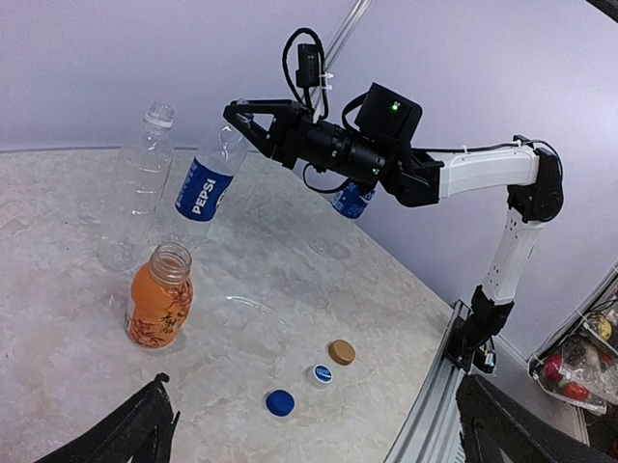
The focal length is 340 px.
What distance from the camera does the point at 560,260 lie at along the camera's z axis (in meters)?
0.72

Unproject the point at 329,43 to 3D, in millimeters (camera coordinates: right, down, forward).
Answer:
(60, -573, 930)

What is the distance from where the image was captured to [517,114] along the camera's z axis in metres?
0.72

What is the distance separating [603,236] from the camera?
2.108 ft

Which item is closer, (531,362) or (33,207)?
(33,207)

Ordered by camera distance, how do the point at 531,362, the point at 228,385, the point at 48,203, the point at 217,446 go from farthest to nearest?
the point at 531,362, the point at 48,203, the point at 228,385, the point at 217,446

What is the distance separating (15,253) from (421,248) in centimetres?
90.8

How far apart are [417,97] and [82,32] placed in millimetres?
811

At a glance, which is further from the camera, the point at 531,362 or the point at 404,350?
the point at 531,362

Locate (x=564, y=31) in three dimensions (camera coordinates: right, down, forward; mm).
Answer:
(659, -521, 601)

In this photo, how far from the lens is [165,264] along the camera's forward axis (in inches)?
11.24

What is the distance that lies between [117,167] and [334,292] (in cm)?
41.4

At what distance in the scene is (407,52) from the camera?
2.786ft

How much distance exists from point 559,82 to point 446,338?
697 millimetres

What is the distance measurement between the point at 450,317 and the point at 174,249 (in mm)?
685

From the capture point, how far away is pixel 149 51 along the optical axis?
1.773 feet

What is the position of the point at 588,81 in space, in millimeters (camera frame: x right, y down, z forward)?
(702, -380, 598)

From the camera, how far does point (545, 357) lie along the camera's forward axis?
2.432 feet

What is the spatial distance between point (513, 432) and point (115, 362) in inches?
13.55

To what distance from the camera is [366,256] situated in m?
0.80

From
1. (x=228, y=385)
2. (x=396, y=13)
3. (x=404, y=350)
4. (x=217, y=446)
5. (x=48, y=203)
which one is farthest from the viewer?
(x=396, y=13)

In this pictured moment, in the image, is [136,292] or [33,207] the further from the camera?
[33,207]

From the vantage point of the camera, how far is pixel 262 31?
71.6cm
